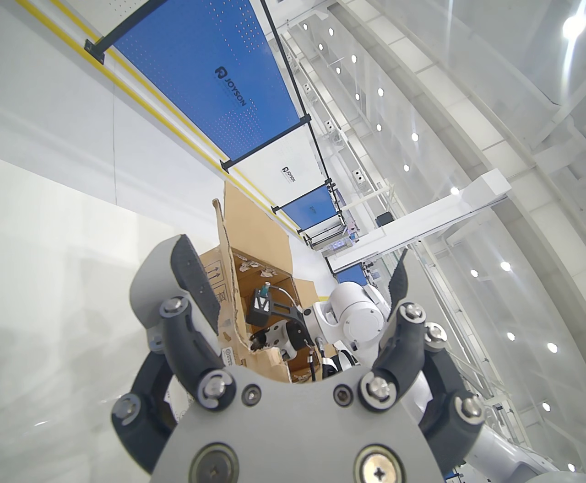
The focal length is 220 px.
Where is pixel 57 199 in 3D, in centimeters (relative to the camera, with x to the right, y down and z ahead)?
(-33.9, -6.0, 28.5)

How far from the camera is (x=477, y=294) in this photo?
627.3 cm

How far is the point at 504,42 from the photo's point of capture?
3677 mm

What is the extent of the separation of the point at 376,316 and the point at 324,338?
0.323ft

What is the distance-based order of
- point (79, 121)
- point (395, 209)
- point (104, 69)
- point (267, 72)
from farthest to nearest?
point (395, 209), point (267, 72), point (104, 69), point (79, 121)

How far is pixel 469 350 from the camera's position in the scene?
611.8 cm

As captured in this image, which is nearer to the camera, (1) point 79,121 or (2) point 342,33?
(1) point 79,121

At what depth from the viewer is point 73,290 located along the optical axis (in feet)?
0.866

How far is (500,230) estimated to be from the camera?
520.7 centimetres

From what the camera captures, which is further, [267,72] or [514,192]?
[514,192]

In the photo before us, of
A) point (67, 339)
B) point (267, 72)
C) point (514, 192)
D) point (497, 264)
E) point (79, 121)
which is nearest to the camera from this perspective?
point (67, 339)

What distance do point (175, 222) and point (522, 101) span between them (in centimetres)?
666.9

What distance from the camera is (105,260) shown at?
31.8 centimetres

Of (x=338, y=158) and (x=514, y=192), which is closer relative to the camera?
(x=514, y=192)

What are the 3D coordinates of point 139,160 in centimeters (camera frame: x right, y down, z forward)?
(-100.5, -51.6, 134.2)

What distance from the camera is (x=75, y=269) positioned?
0.275m

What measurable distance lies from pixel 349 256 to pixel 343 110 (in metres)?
4.863

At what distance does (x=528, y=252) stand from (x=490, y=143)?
2752 mm

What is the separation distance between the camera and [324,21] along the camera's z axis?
626.3cm

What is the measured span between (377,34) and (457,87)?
2.630m

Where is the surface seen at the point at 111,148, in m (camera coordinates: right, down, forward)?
(-1.047, -0.524, 1.169)

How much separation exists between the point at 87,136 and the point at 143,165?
330mm

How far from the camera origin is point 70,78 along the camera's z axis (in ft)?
3.476
